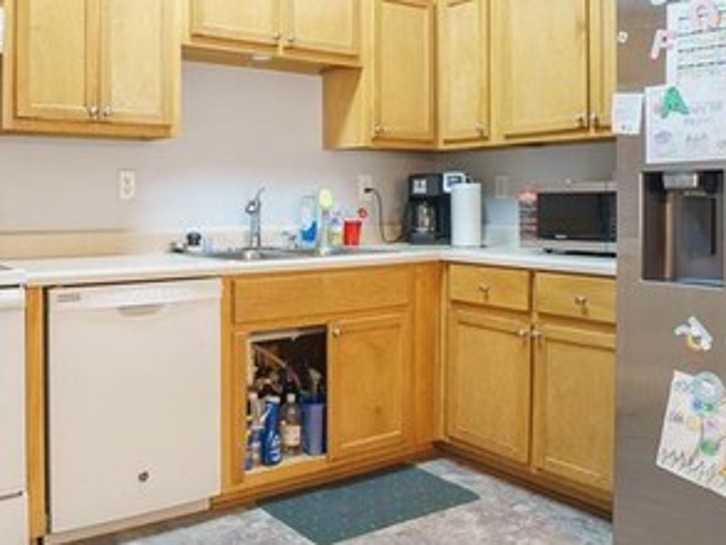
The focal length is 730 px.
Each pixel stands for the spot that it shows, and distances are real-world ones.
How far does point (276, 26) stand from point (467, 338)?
158 cm

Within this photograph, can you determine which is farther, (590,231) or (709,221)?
(590,231)

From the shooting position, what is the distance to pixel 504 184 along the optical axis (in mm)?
3684

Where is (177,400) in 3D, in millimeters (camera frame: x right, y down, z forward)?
(-671, 448, 2564)

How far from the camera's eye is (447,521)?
2770 mm

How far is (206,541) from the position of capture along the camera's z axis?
2.53m

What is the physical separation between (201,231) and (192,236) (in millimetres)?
104

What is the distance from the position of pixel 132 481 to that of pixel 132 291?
2.15 ft

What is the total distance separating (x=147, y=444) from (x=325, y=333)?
87cm

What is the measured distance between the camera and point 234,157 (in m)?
3.35

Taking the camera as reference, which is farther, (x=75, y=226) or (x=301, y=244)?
(x=301, y=244)

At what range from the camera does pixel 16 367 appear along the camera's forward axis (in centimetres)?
217

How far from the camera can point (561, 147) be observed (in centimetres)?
343

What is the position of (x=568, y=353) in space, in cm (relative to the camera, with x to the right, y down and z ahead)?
(74, 28, 282)

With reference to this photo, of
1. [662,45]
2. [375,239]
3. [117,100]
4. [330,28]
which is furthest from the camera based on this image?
[375,239]

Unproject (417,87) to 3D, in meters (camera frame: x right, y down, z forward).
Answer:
(0.25, -0.91, 3.56)

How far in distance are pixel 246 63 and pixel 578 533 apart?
234 cm

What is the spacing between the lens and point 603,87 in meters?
2.92

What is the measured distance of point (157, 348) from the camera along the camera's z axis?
8.19 ft

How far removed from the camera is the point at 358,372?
307 centimetres

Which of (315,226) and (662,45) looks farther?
(315,226)

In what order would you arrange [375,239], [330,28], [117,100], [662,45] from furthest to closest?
[375,239] → [330,28] → [117,100] → [662,45]

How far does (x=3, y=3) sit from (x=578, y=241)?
7.74 ft
